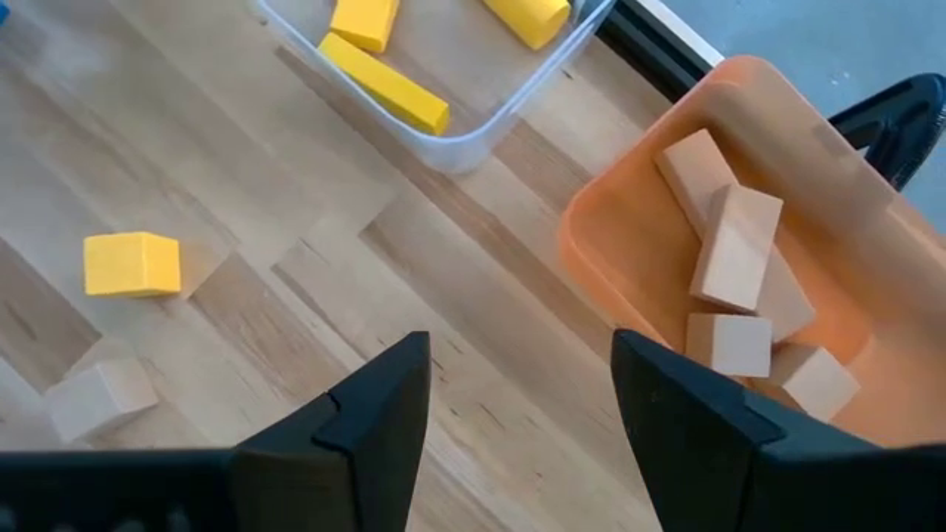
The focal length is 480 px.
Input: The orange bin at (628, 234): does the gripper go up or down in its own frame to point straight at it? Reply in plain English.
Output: It's down.
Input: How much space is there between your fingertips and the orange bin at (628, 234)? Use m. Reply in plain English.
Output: Approximately 0.188 m.
